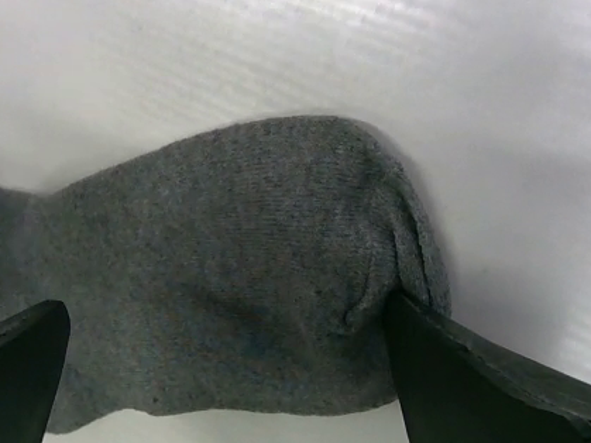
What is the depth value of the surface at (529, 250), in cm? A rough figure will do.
Roughly 14 centimeters.
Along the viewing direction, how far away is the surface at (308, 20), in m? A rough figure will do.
Somewhere near 0.14 meters.
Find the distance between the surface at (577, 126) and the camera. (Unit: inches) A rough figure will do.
That's 5 inches.
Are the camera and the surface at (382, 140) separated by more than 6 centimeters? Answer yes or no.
Yes.
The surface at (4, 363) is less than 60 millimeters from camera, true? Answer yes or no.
No.
